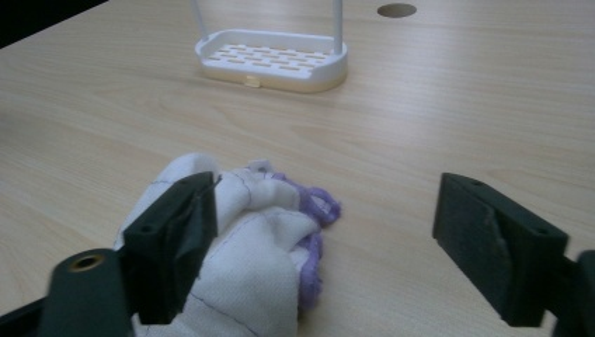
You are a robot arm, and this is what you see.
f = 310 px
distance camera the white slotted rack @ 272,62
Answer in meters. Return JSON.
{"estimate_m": 0.312}
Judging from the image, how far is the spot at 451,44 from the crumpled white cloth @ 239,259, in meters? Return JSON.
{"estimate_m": 0.322}
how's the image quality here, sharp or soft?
It's a bit soft and grainy, with fairly dim, muted light.
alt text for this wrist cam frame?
A crumpled cloth and a slotted rack on a wood-grain table, seen between two dark gripper fingers.
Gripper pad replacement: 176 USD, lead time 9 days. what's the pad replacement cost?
176 USD
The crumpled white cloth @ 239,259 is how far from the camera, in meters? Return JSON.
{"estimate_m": 0.112}
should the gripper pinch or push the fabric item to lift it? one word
Pinch
